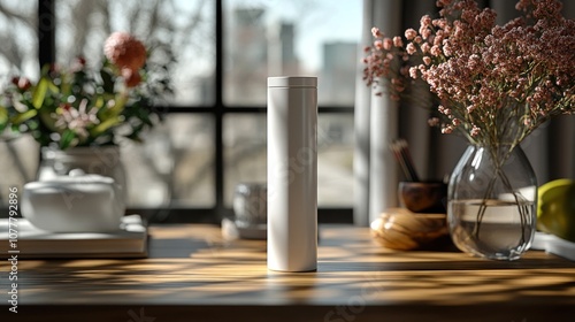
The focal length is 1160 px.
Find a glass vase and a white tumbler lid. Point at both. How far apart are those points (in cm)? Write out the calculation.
Glass vase: pixel (492, 202), depth ≈ 168.0 cm
White tumbler lid: pixel (292, 82), depth ≈ 160.3 cm
Difference in the image plane ≈ 33.7 cm
Depth difference = 168.0 − 160.3 = 7.7 cm
Distance = √(difference in the image plane² + depth difference²) = √(33.7² + 7.7²) = 34.6 cm
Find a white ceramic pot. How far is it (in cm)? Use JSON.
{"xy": [74, 204], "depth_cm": 176.7}
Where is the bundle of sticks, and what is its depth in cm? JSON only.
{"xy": [404, 159], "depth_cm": 191.7}
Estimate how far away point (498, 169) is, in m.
1.694
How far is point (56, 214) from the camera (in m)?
1.767
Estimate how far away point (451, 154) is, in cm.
208.6
